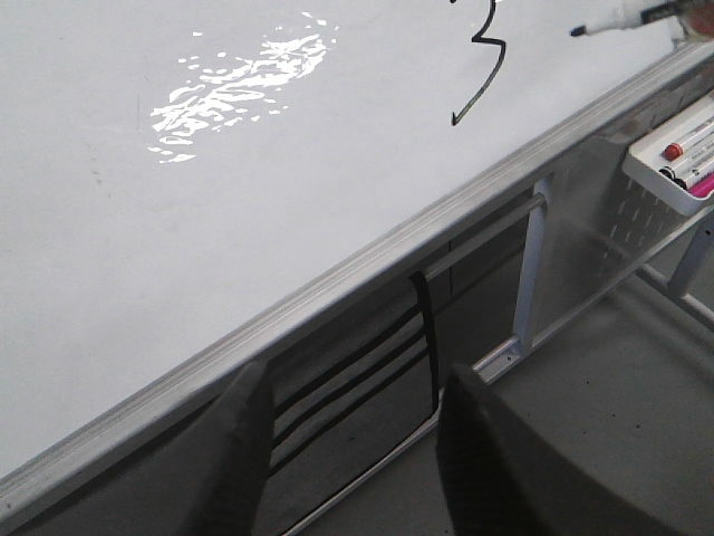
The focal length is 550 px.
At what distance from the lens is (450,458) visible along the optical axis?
0.103 meters

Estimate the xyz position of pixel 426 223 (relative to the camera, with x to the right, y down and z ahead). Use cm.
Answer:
(4.3, -1.3, 34.1)

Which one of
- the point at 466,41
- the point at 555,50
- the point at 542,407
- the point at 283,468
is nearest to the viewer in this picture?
the point at 466,41

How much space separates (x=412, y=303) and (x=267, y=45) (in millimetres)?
243

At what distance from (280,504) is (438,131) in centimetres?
40.9

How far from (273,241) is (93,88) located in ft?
0.379

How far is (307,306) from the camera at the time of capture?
12.60 inches

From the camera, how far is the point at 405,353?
0.497 m

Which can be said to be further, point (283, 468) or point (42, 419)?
point (283, 468)

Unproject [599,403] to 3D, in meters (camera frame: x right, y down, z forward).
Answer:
(0.471, 0.308, 1.081)

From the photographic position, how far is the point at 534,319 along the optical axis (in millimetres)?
663

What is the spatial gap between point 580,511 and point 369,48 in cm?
28.3

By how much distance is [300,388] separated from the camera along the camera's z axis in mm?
431

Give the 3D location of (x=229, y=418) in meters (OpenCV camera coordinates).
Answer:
(-0.020, 0.027, 0.087)

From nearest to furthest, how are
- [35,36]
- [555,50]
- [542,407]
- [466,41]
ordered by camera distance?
1. [35,36]
2. [466,41]
3. [555,50]
4. [542,407]

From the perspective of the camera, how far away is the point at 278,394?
419mm

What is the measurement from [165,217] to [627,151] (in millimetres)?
439

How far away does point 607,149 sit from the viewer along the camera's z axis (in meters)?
0.499

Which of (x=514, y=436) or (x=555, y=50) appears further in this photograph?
(x=555, y=50)

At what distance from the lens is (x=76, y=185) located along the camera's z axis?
26.7 cm

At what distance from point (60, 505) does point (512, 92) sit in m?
0.363

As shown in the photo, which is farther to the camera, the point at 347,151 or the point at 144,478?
the point at 347,151

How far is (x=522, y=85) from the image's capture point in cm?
35.1
